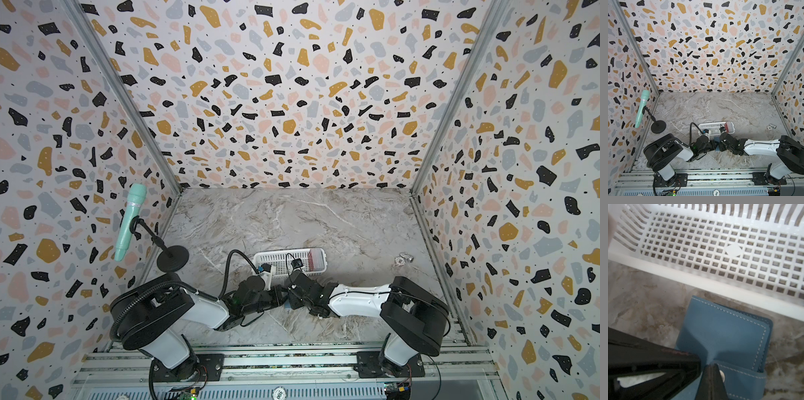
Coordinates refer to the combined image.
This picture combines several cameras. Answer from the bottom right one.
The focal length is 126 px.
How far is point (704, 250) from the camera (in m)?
0.137
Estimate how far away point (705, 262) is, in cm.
13.9
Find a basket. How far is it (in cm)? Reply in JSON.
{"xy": [734, 251], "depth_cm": 13.1}
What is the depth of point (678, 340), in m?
0.117
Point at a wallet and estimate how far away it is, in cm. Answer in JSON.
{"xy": [724, 336], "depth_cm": 10.7}
